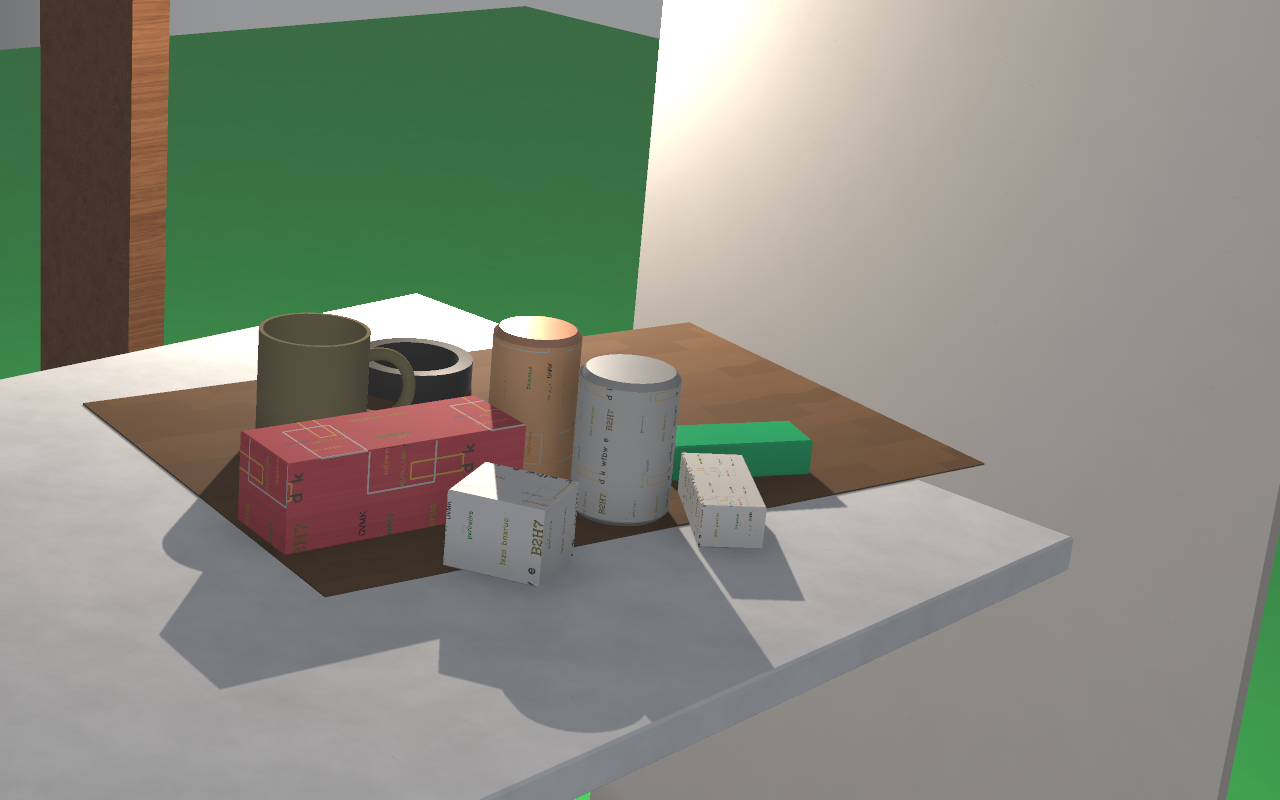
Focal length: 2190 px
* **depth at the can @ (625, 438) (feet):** 5
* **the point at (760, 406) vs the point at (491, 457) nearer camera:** point at (491, 457)
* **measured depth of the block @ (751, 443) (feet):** 6
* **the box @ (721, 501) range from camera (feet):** 5
